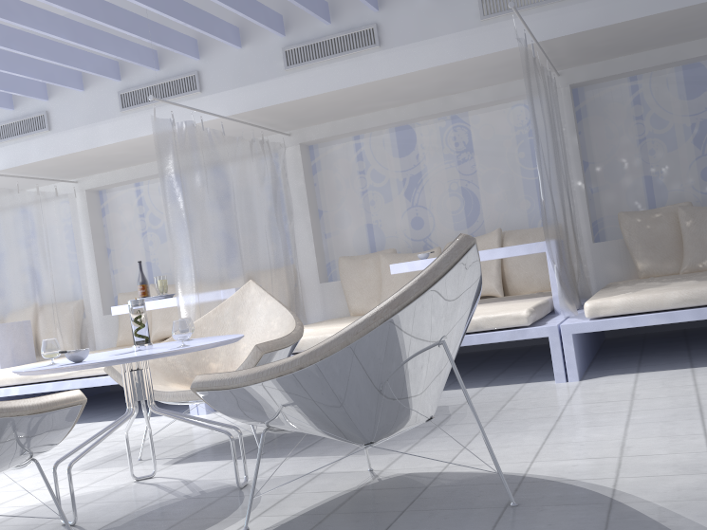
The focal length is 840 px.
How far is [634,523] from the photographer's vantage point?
6.59ft

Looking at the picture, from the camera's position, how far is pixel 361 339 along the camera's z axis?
7.10 ft

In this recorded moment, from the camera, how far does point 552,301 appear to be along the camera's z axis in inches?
208

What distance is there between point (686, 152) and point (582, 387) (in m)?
2.82

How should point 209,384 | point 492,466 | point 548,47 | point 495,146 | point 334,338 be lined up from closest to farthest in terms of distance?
point 334,338
point 209,384
point 492,466
point 548,47
point 495,146

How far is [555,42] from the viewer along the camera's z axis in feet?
17.8

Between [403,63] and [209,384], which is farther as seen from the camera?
[403,63]

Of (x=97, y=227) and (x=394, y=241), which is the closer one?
(x=394, y=241)

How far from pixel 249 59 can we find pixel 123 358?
151 inches

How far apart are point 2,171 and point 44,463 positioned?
355 centimetres

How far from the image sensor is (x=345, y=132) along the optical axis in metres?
6.88

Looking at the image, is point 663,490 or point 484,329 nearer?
point 663,490

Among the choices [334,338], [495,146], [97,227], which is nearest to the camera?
[334,338]

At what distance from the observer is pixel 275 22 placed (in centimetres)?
582

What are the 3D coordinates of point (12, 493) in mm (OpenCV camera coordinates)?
(-1424, 956, 3471)

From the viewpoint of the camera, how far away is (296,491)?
2.81 metres

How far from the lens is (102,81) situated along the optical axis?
6.49 m

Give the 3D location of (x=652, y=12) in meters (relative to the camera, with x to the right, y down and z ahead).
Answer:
(1.79, -1.51, 5.11)

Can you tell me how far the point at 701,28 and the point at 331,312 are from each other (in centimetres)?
343

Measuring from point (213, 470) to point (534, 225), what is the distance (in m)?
3.94

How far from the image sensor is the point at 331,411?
7.40 ft

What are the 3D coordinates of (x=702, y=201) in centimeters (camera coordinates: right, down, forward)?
(253, -46, 616)

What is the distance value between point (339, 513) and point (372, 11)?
4.08 metres
